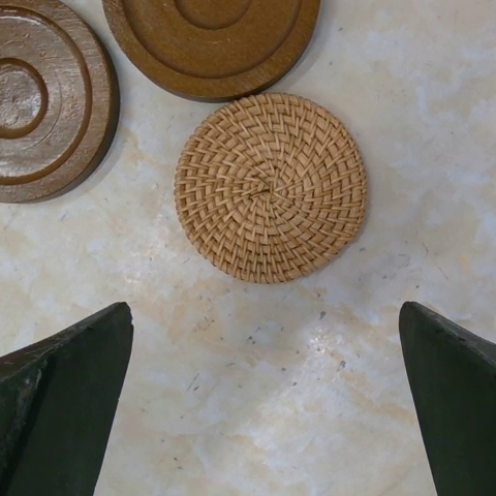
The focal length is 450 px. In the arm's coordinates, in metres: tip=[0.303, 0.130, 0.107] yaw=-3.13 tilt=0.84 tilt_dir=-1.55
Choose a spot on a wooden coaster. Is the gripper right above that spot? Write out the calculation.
Wooden coaster: at (10, 88)
Going straight down, the gripper lands at: (269, 284)
Offset right in the image ≈ -0.136 m
Offset up in the image ≈ 0.102 m
Image right, in the arm's axes = (cos(yaw), sin(yaw)) = (cos(-3.13), sin(-3.13)) = (-1.000, -0.012)
Image up, in the arm's axes = (-sin(yaw), cos(yaw)) = (0.012, -1.000)
Move = offset right * image right + offset up * image up = -0.136 * (-1.000, -0.012) + 0.102 * (0.012, -1.000) = (0.137, -0.100) m
New position = tip + move = (0.303, 0.130) + (0.137, -0.100) = (0.440, 0.030) m
Distance to move = sqrt(0.137^2 + (-0.100)^2) = 0.170 m
Lined up (within 0.02 m)? 0.170 >= 0.02, so no
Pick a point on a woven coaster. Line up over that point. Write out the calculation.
Woven coaster: at (269, 185)
Going straight down, the gripper lands at: (269, 284)
Offset right in the image ≈ 0.000 m
Offset up in the image ≈ 0.052 m
Image right, in the arm's axes = (cos(yaw), sin(yaw)) = (cos(-3.13), sin(-3.13)) = (-1.000, -0.012)
Image up, in the arm's axes = (-sin(yaw), cos(yaw)) = (0.012, -1.000)
Move = offset right * image right + offset up * image up = 0.000 * (-1.000, -0.012) + 0.052 * (0.012, -1.000) = (0.001, -0.052) m
New position = tip + move = (0.303, 0.130) + (0.001, -0.052) = (0.304, 0.078) m
Distance to move = sqrt(0.001^2 + (-0.052)^2) = 0.052 m
Lined up before the move (within 0.02 m)? 0.052 >= 0.02, so no
